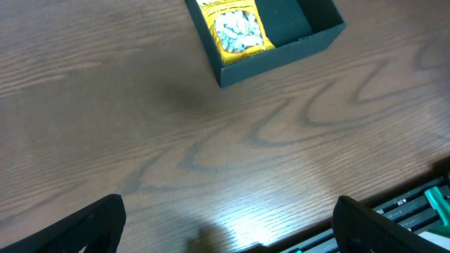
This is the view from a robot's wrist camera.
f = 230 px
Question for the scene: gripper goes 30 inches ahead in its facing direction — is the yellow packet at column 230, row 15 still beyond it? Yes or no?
No.
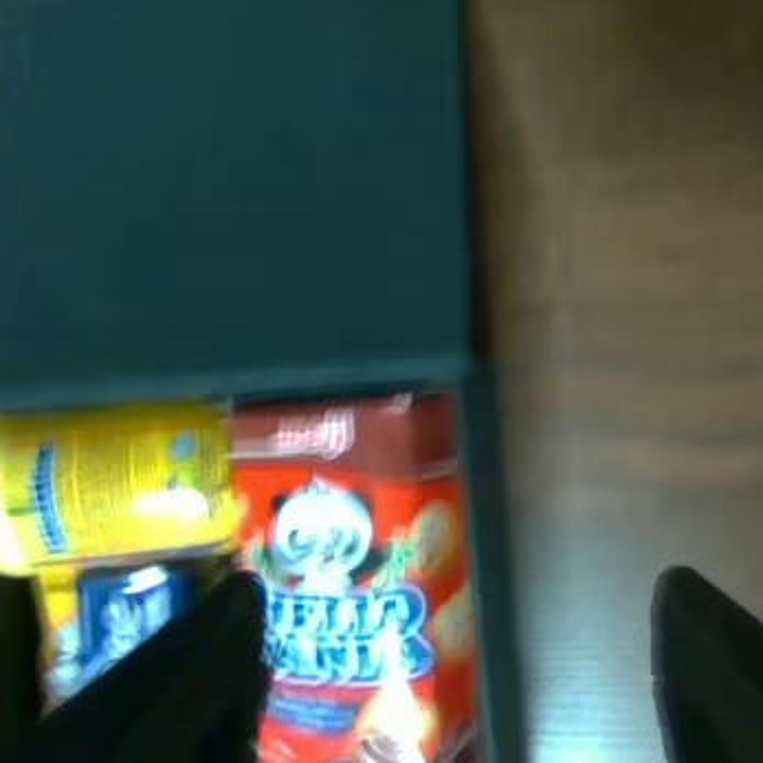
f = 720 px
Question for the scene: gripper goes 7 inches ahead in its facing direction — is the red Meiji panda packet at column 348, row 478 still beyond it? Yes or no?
No.
